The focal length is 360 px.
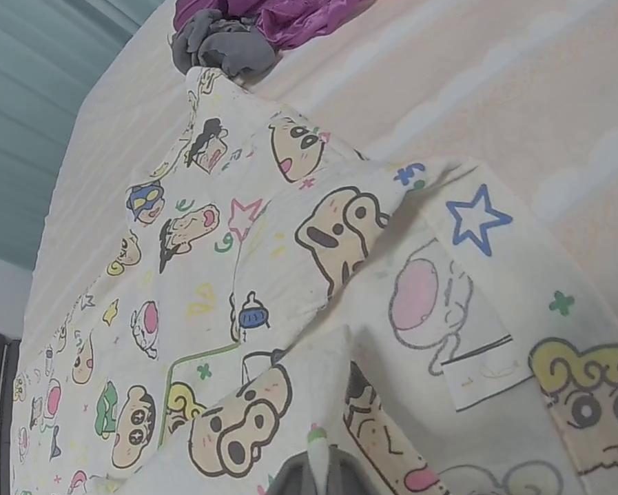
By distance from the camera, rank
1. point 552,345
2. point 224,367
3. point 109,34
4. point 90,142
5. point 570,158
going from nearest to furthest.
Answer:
1. point 552,345
2. point 570,158
3. point 224,367
4. point 90,142
5. point 109,34

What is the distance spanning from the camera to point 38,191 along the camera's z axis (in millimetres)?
1613

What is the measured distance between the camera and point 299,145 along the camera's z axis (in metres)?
0.190

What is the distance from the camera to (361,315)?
0.141 metres

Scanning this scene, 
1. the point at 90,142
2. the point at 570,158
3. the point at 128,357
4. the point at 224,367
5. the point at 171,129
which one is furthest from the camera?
the point at 90,142

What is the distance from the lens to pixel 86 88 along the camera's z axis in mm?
1356

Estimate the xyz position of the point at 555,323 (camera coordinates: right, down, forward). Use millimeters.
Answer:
(77, 23, 95)

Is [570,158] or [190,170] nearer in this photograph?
[570,158]

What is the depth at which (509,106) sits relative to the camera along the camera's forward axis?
0.465 ft

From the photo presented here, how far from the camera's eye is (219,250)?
0.721ft

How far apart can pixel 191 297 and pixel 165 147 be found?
220mm

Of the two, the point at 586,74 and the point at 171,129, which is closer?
the point at 586,74

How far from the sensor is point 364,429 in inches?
3.87

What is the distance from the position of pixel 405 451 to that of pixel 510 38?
19.4cm

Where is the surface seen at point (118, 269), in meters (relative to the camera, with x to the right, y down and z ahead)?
(-0.165, 0.017, 0.287)

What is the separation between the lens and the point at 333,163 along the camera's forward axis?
17.2cm

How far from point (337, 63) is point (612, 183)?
18.7 centimetres

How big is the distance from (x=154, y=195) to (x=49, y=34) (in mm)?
1492

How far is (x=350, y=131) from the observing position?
19.7 centimetres

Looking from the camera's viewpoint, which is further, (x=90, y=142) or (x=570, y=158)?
(x=90, y=142)

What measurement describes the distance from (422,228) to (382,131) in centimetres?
6.8

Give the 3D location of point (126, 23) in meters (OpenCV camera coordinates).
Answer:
(-0.727, -0.907, 1.206)

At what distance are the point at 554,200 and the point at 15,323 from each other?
2397 mm
